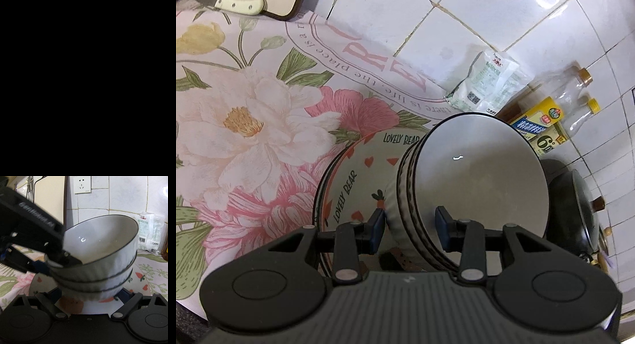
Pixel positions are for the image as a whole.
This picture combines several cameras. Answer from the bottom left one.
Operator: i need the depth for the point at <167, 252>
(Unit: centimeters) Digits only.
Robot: 25.3
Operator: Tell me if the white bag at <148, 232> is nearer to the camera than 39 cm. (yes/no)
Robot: Yes
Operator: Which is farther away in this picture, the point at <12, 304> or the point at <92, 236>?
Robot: point at <92, 236>
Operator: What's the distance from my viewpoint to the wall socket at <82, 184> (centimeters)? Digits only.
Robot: 33.7
